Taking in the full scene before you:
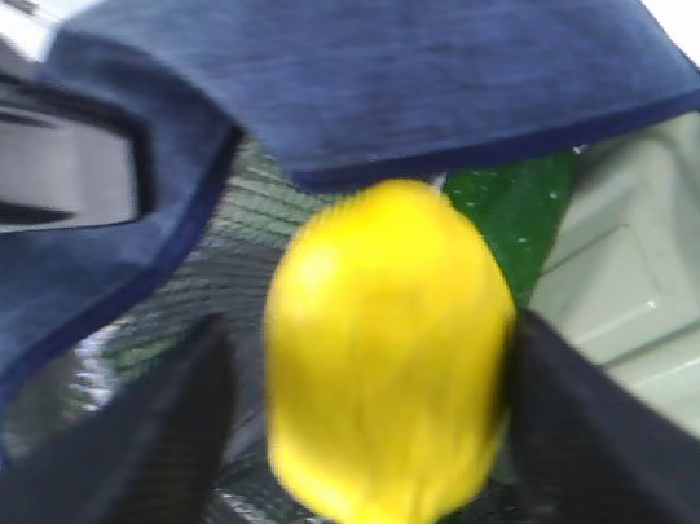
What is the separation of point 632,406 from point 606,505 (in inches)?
0.58

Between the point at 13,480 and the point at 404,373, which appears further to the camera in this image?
the point at 404,373

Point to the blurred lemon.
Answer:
[384, 355]

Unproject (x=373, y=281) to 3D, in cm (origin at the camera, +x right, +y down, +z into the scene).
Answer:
(0.4, 0.3, 10.3)

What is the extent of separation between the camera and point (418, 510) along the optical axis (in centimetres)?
10.9

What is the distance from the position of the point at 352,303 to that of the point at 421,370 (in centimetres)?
1.6

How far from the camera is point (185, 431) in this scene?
9.8 centimetres

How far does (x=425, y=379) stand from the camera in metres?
0.106

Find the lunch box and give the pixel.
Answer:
(651,285)

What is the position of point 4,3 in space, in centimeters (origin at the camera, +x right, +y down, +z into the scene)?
(-26.5, -19.9, 48.8)

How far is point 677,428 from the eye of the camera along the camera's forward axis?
0.081 m

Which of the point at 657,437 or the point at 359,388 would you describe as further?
the point at 359,388

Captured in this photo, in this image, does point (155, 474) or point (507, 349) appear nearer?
point (155, 474)

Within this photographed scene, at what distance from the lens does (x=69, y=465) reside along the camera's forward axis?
7.5 centimetres

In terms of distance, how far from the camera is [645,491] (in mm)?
68

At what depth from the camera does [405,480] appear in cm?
10.8

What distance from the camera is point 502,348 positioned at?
11.5 cm

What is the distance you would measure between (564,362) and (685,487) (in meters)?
0.031

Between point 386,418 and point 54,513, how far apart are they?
54 mm

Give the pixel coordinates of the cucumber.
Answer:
(515, 211)
